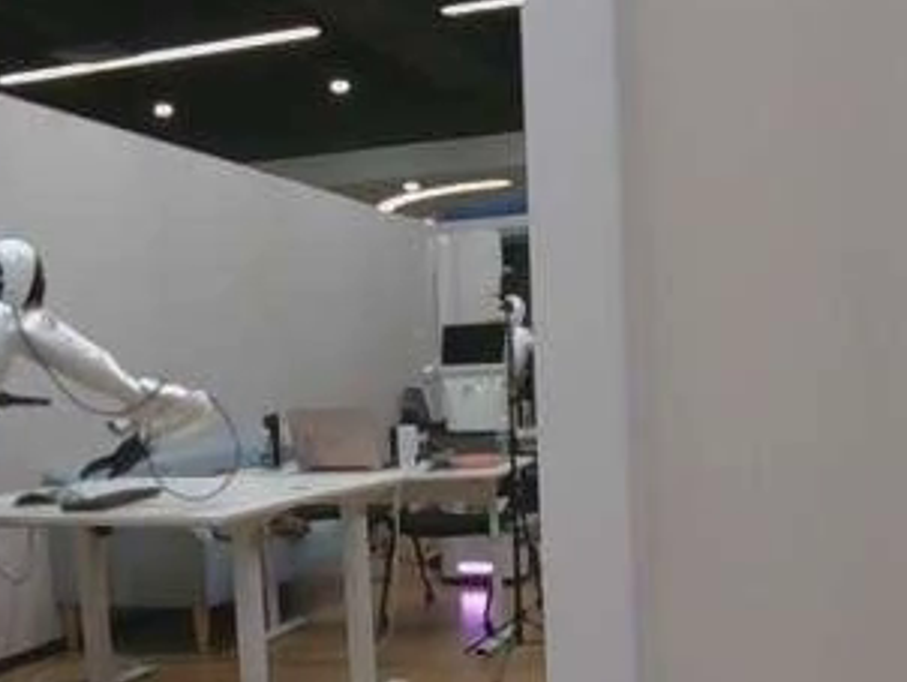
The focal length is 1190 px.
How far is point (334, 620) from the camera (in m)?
5.035
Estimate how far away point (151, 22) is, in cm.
719.9
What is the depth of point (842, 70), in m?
0.615
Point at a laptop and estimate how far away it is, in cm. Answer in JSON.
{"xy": [328, 437], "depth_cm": 444.7}
